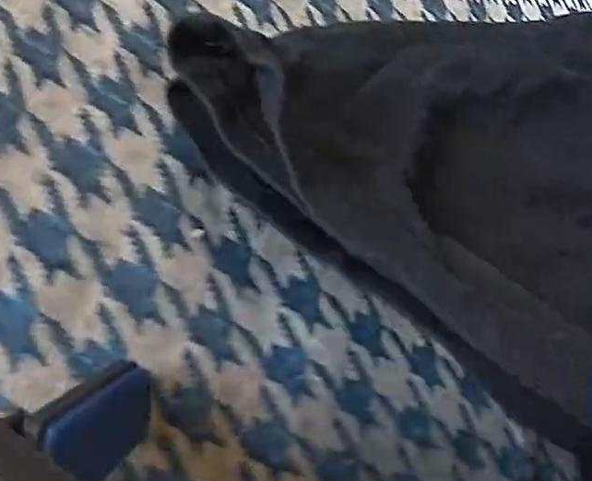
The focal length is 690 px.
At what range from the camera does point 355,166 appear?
0.689ft

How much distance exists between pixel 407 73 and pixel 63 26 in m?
0.128

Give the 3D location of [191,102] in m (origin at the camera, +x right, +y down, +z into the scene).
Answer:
(-0.029, -0.037, 0.184)

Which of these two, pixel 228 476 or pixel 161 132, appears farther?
pixel 161 132

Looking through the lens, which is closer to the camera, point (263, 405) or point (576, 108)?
point (263, 405)

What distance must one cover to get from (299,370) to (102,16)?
0.113 m

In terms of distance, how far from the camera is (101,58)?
17.9cm

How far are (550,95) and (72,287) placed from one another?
0.242 meters

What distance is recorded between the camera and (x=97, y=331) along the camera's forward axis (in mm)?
156

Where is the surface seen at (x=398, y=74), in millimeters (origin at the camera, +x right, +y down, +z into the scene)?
(37, -61, 243)

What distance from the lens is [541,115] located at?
296 millimetres

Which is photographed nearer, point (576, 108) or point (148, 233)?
point (148, 233)

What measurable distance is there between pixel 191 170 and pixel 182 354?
1.98 inches

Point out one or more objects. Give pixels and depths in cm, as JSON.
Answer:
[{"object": "folded garment", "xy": [550, 163], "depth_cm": 29.1}]

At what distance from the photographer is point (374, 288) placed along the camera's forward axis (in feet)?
0.696

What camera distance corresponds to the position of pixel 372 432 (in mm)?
194

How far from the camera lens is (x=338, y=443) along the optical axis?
0.186m

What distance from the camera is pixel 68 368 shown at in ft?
0.488
